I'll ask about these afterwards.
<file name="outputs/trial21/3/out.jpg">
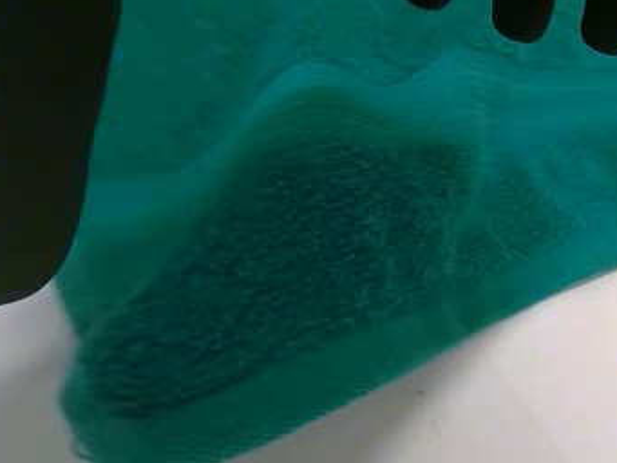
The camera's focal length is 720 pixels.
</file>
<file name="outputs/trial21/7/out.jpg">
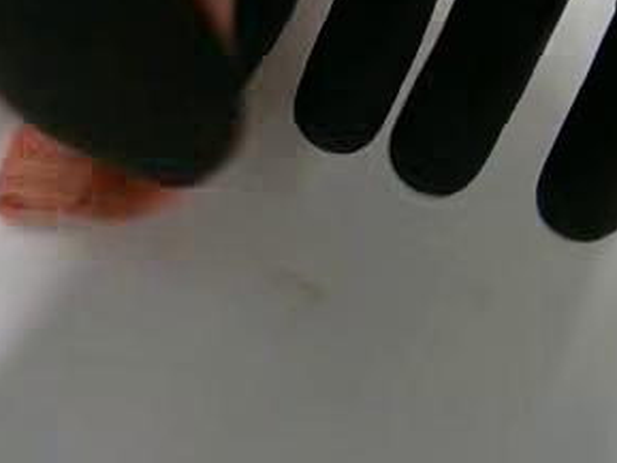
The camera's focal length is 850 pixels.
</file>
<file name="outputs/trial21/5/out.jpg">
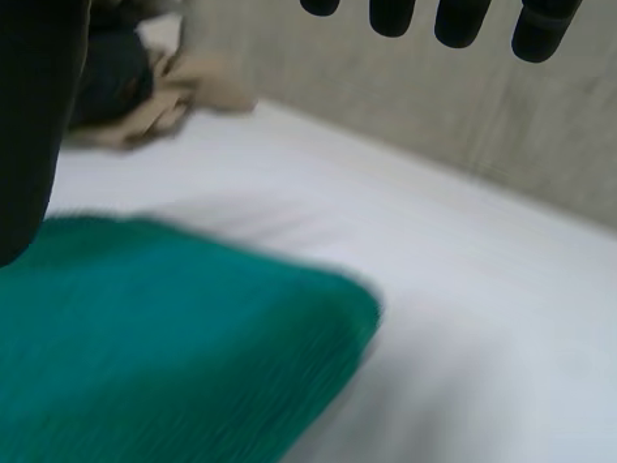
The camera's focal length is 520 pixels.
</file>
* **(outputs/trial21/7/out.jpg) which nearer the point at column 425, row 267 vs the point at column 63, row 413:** The point at column 63, row 413
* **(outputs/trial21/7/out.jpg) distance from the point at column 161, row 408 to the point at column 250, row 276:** 1 inch
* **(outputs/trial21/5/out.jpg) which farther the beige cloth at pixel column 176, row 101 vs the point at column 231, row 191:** The beige cloth at pixel column 176, row 101
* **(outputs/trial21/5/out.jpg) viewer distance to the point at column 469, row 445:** 10 inches
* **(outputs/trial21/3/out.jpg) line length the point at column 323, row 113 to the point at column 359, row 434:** 4 inches
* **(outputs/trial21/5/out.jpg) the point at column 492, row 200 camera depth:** 24 inches
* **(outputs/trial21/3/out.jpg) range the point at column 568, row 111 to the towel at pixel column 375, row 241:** 6 inches
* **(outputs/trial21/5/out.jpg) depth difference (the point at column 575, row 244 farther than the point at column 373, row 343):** 9 inches
